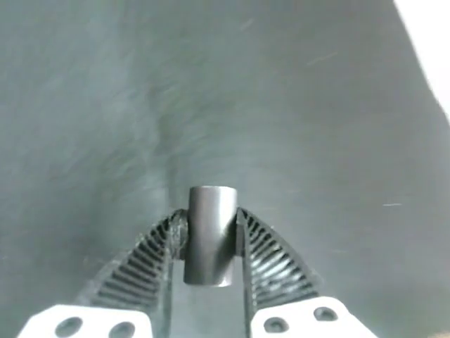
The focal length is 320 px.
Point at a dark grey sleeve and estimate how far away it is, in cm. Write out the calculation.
Location: (208, 232)
Endpoints: (208, 285), (215, 186)
Size in pixels = √((215 - 208)² + (285 - 186)²) = 99 px
True size ≈ 3.7 cm
Depth = focal length · true size / size in pixels = 320 · 3.7 / 99 = 12.0 cm
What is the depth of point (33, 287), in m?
0.16
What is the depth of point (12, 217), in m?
0.16
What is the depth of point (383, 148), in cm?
31.2
